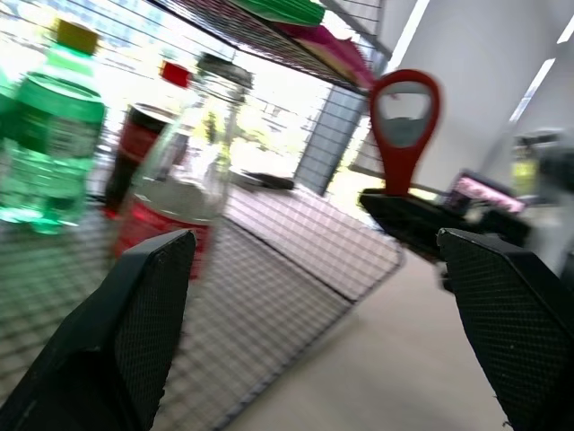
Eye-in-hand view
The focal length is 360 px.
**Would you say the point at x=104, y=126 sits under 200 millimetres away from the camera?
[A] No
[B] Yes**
[A]

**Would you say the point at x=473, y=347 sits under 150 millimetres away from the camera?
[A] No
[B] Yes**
[B]

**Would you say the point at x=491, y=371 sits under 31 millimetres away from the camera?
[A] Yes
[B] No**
[B]

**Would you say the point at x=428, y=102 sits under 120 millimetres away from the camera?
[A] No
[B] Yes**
[A]

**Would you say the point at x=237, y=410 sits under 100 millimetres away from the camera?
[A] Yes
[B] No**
[B]

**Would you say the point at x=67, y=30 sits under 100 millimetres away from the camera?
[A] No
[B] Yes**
[A]

